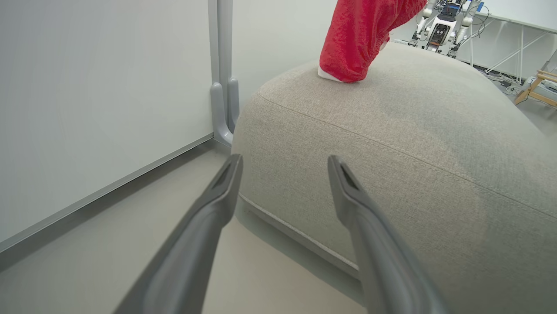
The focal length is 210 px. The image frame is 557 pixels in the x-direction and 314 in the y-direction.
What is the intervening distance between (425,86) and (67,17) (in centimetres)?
61.7

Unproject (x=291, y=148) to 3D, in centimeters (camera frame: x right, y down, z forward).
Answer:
(1.9, -0.2, 32.7)

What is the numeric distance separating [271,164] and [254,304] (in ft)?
0.889

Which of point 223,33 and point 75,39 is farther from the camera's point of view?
point 223,33

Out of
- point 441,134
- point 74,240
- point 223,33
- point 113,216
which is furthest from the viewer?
point 223,33

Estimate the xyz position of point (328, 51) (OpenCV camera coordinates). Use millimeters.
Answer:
(78, -156, 333)

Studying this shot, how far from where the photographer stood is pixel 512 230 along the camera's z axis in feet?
0.744

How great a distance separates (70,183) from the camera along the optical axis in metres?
0.397

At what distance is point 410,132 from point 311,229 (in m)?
0.221

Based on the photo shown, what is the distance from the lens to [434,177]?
0.256m

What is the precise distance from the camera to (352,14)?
0.309 m

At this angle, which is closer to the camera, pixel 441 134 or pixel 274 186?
pixel 441 134

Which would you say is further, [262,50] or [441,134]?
[262,50]

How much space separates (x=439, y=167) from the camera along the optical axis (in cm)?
25.7

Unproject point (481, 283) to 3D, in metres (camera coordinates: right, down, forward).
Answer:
(0.257, 0.171, 0.250)

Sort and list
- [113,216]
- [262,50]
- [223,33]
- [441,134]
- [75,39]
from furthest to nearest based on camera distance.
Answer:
1. [262,50]
2. [223,33]
3. [113,216]
4. [75,39]
5. [441,134]

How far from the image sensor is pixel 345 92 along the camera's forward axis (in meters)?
0.347

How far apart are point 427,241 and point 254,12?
2.290ft

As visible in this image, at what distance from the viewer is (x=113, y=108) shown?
41.2 cm

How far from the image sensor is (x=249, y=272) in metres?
0.433

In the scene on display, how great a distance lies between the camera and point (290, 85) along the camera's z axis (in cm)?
37.0

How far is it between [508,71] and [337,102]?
13.770ft

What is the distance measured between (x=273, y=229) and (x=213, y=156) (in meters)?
0.335
